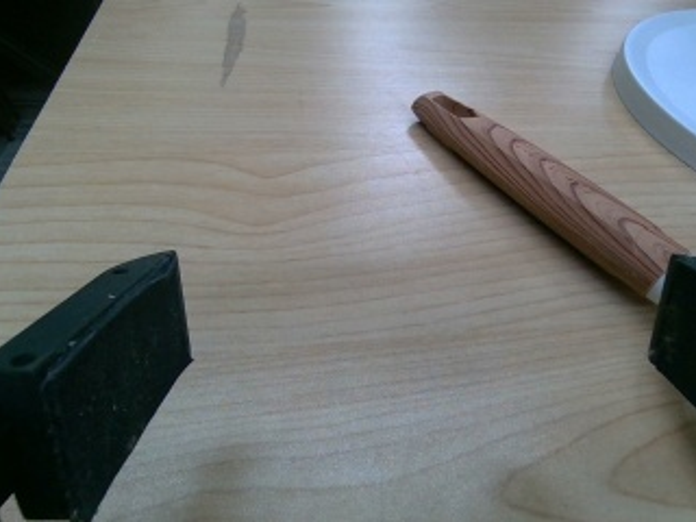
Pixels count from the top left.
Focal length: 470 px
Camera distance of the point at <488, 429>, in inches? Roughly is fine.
It's roughly 5 inches from the lens.
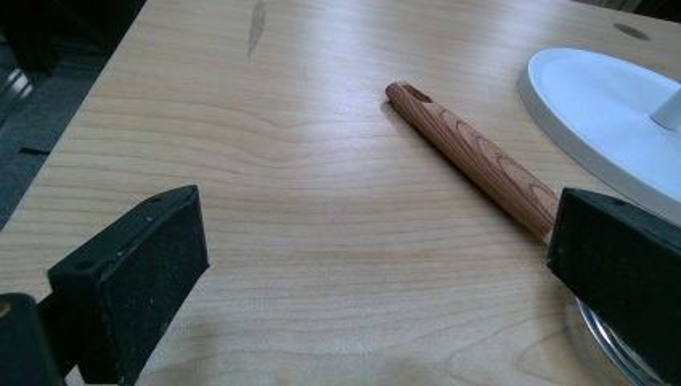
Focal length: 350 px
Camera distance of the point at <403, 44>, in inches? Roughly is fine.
It's roughly 11 inches from the lens.
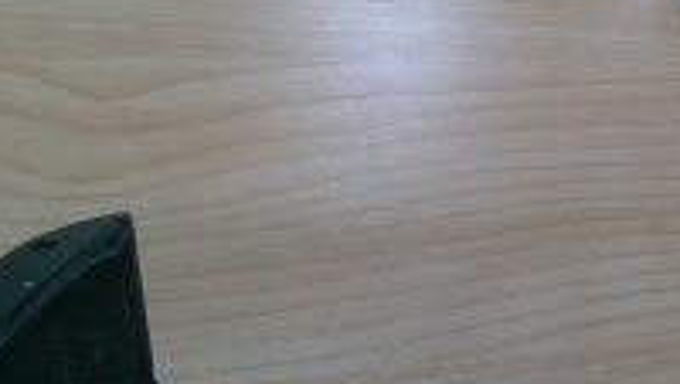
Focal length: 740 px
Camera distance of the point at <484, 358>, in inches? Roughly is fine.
It's roughly 5 inches from the lens.
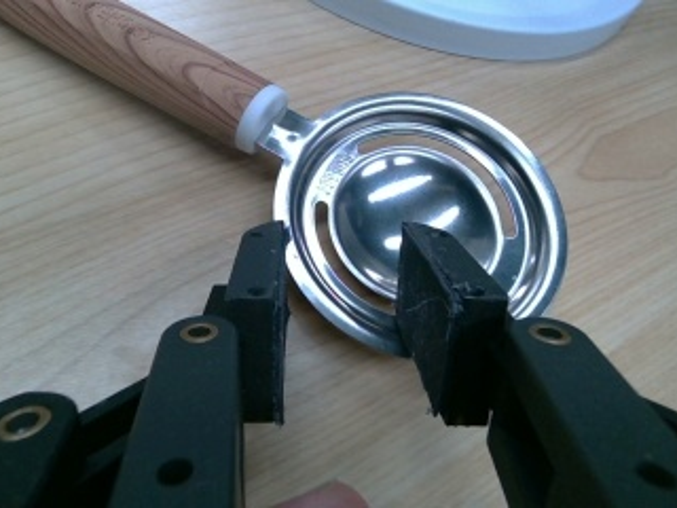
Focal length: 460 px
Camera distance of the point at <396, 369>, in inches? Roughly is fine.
It's roughly 4 inches from the lens.
